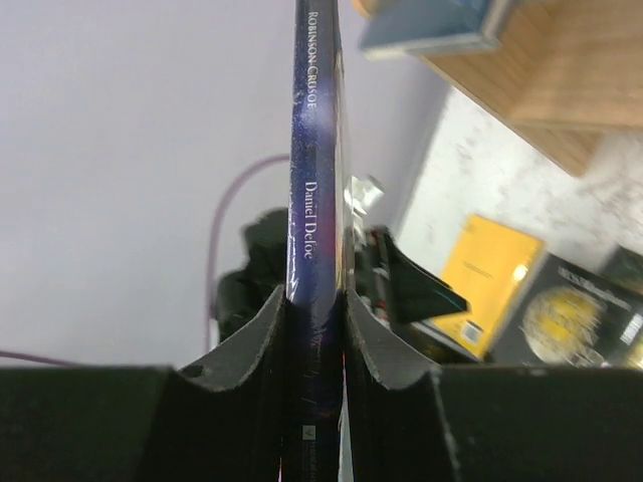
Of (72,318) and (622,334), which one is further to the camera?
(72,318)

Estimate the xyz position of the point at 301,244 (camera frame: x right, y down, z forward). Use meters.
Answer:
(-0.006, 0.001, 0.133)

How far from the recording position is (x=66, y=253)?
0.654 metres

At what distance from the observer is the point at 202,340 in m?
0.814

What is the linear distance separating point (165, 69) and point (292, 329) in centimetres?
67.1

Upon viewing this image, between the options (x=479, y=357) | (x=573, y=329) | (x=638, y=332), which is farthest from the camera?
(x=479, y=357)

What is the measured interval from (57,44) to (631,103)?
0.742 metres

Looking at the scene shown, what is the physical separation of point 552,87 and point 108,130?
0.645m

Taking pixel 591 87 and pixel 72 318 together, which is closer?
pixel 591 87

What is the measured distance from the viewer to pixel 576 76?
0.428 meters

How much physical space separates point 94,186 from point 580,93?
2.295 ft

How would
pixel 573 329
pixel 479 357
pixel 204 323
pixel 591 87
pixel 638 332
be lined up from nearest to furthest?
pixel 591 87 → pixel 638 332 → pixel 573 329 → pixel 479 357 → pixel 204 323

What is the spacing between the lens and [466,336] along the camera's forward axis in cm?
68.0

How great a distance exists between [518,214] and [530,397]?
28.43 inches

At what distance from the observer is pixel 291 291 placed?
13.0cm

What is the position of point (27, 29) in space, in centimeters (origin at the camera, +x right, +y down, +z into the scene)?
(-42.2, -30.7, 56.2)

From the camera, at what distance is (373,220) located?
940mm

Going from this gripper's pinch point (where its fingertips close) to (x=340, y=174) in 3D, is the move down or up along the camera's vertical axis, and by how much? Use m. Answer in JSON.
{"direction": "up", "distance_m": 0.046}

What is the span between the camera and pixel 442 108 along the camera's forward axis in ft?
2.946

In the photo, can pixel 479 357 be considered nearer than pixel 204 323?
Yes

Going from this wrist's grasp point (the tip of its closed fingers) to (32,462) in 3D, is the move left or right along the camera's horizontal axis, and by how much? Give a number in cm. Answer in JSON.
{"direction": "left", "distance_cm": 2.0}

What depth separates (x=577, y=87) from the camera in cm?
42.4

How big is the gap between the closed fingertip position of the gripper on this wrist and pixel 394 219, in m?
0.810

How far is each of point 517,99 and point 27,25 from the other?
26.93 inches

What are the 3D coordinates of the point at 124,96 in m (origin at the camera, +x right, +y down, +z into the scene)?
(-0.321, -0.239, 0.639)

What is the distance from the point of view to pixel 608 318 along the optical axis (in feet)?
1.639

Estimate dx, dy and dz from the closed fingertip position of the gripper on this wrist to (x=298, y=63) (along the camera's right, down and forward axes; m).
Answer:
(-0.006, -0.092, 0.008)
